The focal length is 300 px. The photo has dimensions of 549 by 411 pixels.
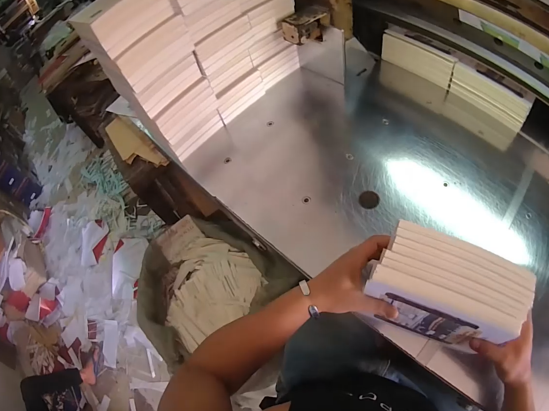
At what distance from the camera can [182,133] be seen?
62.0cm

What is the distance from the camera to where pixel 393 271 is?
0.333 metres

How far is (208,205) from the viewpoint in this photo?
1002 millimetres

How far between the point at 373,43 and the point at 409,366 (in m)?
0.810

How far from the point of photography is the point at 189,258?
955 millimetres

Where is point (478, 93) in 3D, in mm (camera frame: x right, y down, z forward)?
(471, -285, 571)

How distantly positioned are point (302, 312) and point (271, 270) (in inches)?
14.54

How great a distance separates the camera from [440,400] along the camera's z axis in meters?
0.415

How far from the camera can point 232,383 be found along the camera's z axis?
0.367m

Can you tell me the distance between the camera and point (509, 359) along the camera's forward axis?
277mm

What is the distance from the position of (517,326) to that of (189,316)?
2.386 feet

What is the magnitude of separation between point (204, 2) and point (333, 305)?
0.552m

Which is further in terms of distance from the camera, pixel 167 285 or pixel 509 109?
pixel 167 285

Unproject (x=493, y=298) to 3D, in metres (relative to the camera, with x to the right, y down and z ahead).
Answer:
(0.261, 0.110, 0.282)

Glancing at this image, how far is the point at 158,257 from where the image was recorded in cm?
89.7

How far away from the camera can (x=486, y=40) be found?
0.441 meters

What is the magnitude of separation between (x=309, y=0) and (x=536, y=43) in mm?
521

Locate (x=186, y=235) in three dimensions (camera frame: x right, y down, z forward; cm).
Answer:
(-29.4, 9.4, 97.5)

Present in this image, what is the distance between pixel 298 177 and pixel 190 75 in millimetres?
500
